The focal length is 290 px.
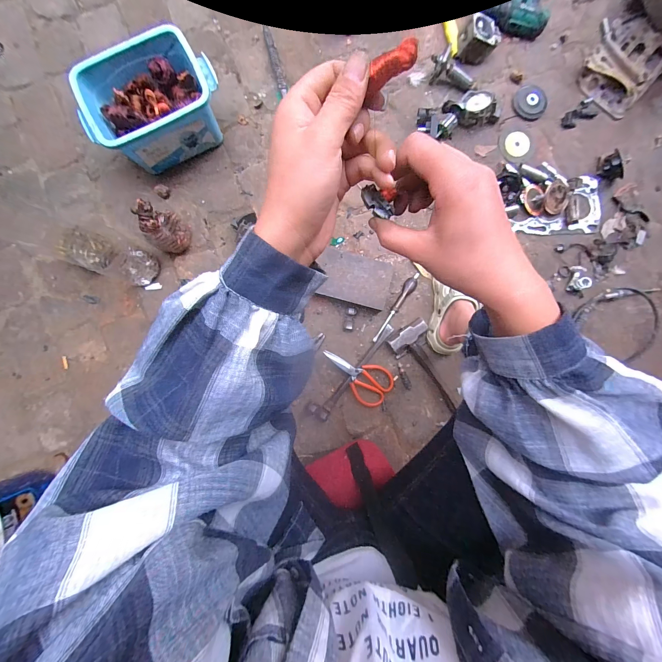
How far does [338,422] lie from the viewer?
2.504 ft

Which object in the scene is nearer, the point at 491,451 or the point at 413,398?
the point at 491,451

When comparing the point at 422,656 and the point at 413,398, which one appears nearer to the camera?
the point at 422,656

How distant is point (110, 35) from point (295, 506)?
3.987 ft

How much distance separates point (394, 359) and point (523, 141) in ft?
2.19

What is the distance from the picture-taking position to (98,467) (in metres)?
0.22

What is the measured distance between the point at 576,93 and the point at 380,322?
0.78 metres

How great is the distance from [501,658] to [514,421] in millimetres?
146

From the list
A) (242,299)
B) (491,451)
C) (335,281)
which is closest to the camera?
(242,299)

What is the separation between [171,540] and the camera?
173 mm

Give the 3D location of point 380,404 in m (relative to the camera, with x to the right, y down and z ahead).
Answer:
(0.130, 0.192, 0.761)

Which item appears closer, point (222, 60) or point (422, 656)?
point (422, 656)

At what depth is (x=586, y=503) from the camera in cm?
23.1

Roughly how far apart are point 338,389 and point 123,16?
3.726ft

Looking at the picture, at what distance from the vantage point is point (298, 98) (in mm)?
184

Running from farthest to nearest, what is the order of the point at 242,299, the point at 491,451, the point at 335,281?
the point at 335,281, the point at 491,451, the point at 242,299

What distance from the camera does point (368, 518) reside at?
44.6 centimetres

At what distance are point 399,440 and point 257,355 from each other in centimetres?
64.2

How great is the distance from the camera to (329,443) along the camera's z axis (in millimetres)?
763

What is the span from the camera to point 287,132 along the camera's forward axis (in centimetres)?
17.6

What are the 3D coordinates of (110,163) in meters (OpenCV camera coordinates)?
(-0.586, -0.446, 0.771)

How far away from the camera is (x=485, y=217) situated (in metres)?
0.20

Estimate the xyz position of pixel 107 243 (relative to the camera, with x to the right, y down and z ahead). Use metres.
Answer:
(-0.559, -0.218, 0.725)
